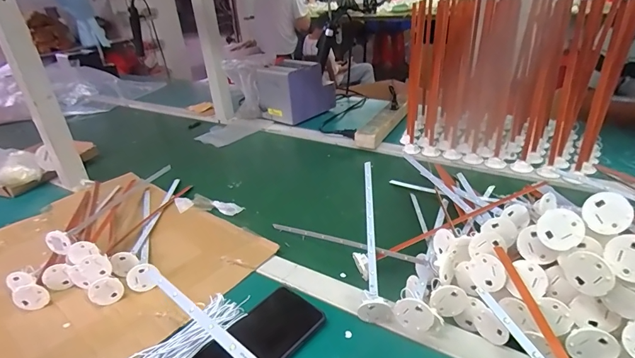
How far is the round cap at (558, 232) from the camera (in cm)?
35.5
